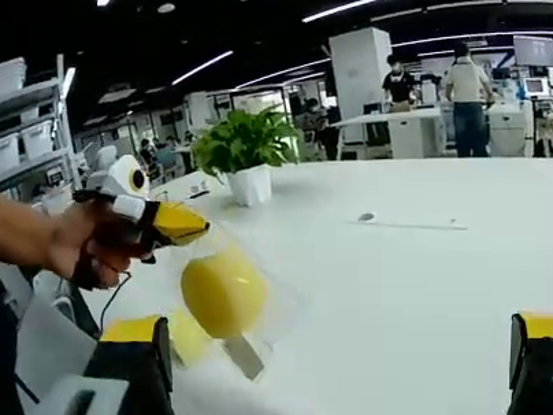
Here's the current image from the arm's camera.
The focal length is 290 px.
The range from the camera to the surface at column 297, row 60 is 581.9 cm.
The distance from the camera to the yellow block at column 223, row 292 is 21.6 cm.
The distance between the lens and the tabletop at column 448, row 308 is 32.4 cm.
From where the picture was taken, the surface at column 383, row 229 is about 59.8 cm away.
